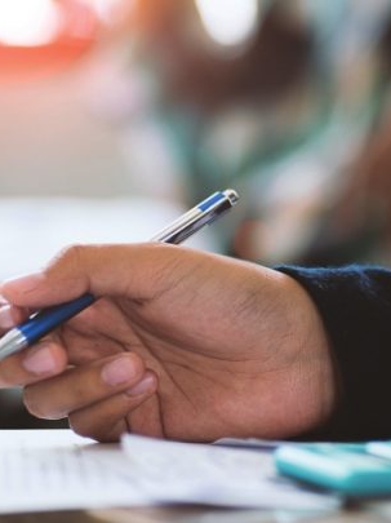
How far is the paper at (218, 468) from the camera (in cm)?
70.2
